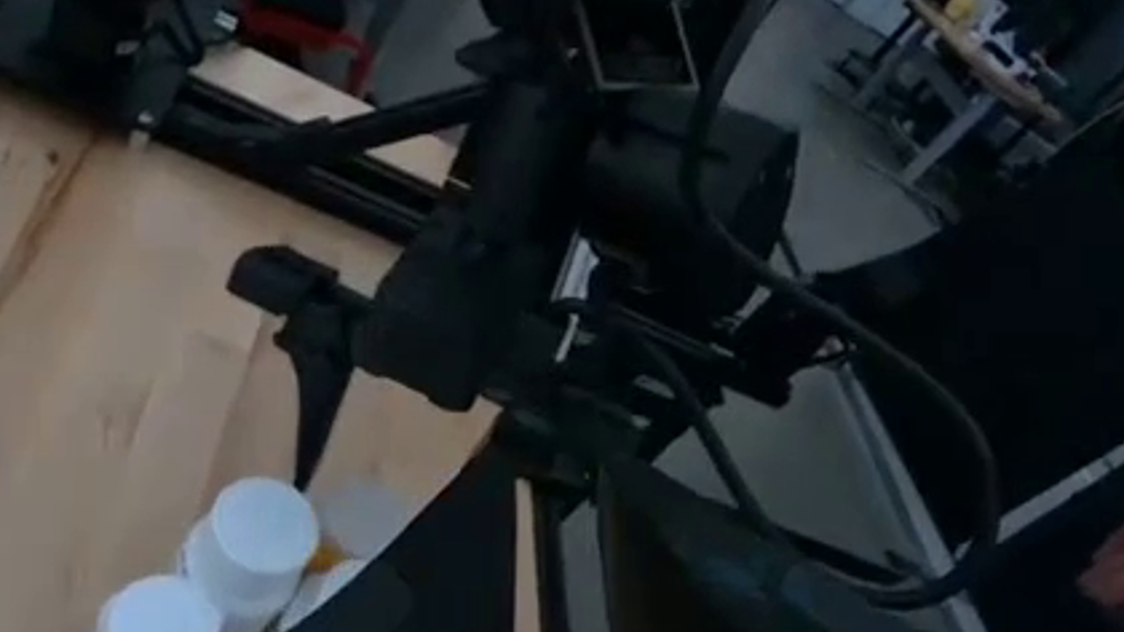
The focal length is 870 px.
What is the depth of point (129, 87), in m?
0.596
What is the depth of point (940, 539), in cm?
253.9
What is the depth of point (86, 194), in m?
0.548
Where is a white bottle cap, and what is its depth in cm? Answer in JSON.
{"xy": [156, 622], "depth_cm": 30.5}
